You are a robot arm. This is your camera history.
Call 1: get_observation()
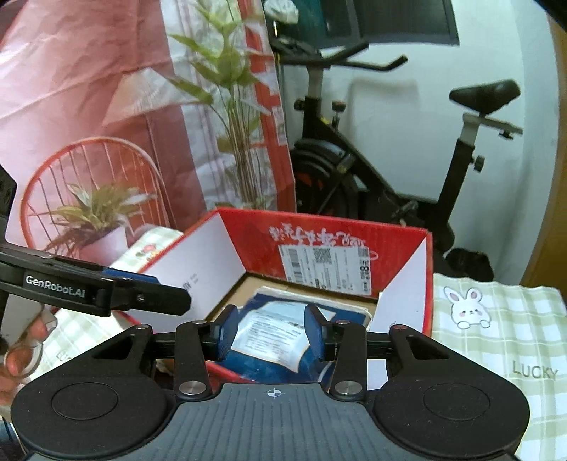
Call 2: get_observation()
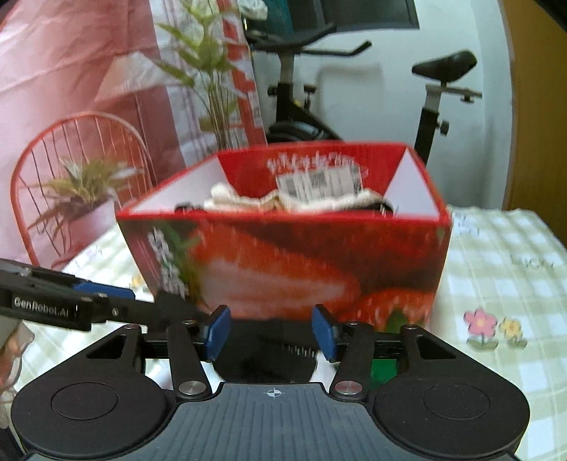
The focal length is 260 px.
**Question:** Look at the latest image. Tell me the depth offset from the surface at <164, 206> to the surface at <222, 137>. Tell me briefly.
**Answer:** Roughly 54.2 centimeters farther from the camera.

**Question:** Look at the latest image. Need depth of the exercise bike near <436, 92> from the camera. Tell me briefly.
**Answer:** The depth is 63.0 centimeters.

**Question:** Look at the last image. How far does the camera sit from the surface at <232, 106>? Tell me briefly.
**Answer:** That's 84.4 centimeters.

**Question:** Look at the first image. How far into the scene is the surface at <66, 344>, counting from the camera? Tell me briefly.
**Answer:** About 35.8 centimeters from the camera.

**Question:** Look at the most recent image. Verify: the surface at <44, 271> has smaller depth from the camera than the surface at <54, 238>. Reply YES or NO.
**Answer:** YES

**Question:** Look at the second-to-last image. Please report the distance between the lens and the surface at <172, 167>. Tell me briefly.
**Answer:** 68.1 centimeters or so.

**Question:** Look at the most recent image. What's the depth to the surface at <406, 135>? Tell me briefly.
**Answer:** Estimated at 100.5 centimeters.

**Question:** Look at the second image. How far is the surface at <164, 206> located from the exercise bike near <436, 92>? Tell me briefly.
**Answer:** It comes to 87.6 centimeters.

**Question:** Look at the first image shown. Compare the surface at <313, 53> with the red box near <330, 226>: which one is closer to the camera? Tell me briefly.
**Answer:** The red box near <330, 226> is closer to the camera.

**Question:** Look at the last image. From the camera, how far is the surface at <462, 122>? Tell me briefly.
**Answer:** That's 81.2 centimeters.

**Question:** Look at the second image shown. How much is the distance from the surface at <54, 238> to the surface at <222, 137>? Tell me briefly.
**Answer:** ~62.7 centimeters

